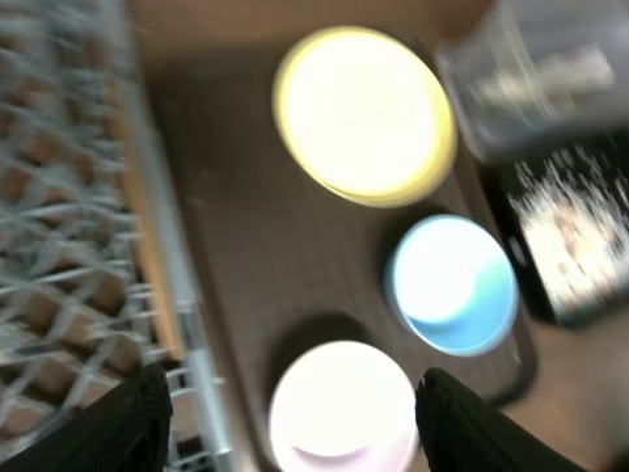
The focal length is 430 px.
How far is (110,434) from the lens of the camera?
0.216 ft

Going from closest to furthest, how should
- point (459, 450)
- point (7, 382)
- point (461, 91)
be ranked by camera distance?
point (459, 450) → point (7, 382) → point (461, 91)

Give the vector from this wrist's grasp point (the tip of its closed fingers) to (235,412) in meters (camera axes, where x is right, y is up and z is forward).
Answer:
(-0.061, -0.113, 0.255)

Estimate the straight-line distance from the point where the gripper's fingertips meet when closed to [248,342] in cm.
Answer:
28.2

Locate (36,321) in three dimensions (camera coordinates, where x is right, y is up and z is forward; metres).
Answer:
(-0.217, -0.067, 0.320)

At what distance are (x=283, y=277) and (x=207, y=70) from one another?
21.2 cm

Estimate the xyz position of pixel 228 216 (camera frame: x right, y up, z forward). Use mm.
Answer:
(-78, 17, 383)

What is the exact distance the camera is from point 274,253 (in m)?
0.389

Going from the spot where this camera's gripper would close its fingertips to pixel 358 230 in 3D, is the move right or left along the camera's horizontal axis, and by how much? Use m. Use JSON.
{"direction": "right", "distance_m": 0.047}

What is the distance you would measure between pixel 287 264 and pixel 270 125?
5.37 inches

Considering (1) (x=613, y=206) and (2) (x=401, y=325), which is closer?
(2) (x=401, y=325)

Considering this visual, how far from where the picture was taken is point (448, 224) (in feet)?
1.334

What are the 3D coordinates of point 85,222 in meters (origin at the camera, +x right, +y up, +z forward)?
(-0.187, 0.011, 0.338)

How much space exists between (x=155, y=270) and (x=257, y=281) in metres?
0.088

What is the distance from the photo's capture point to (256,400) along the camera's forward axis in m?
0.359

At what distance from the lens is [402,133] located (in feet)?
1.476

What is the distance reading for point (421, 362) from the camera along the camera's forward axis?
40.7cm

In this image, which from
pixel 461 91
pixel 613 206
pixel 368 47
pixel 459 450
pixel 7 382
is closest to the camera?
pixel 459 450

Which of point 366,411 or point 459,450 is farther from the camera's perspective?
point 366,411

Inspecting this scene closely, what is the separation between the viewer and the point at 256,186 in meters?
0.396

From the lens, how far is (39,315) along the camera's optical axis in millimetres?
321

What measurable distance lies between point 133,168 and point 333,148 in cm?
18.9

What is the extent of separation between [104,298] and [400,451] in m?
0.268

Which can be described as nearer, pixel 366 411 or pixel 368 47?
pixel 366 411

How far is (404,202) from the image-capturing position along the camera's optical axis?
0.431 meters

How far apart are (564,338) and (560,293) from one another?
0.158ft

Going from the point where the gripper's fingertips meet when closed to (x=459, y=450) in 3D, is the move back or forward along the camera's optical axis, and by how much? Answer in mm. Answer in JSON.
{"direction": "back", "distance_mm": 19}
